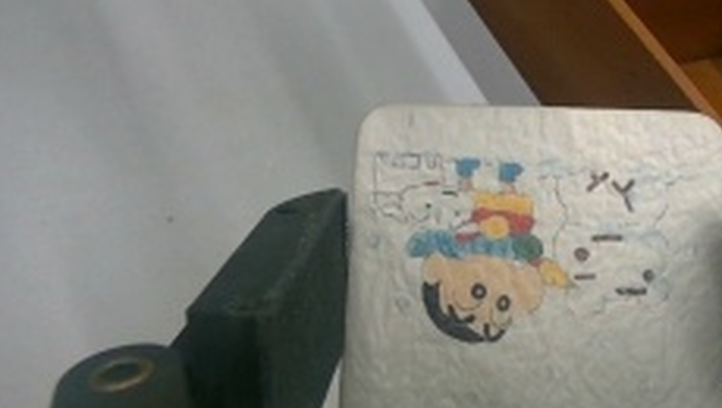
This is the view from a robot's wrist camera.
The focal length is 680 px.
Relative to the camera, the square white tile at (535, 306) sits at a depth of 0.084 metres.
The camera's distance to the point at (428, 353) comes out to 0.086 metres.
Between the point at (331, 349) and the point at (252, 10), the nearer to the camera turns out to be the point at (331, 349).
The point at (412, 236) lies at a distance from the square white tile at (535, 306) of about 0.018 metres.
